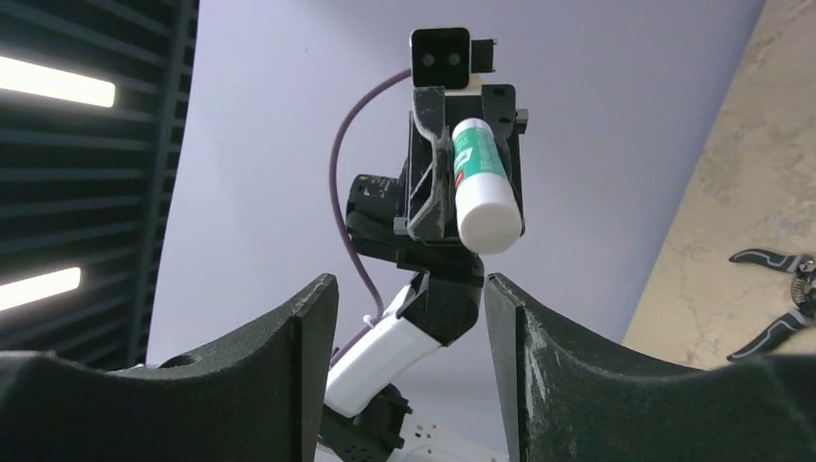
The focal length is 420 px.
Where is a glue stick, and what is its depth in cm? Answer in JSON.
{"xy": [488, 216], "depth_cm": 12.8}
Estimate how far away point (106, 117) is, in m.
2.155
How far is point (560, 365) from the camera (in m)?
0.081
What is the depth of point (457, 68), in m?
0.294
